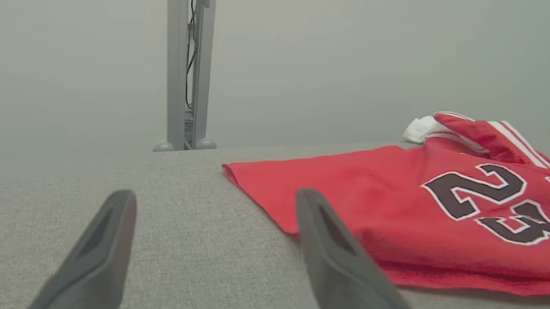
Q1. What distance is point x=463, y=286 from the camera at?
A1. The camera is 257 mm from point x=463, y=286.

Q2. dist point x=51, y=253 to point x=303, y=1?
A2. approx 562 mm

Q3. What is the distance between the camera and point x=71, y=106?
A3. 612 mm.

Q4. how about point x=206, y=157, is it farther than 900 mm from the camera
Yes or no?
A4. No

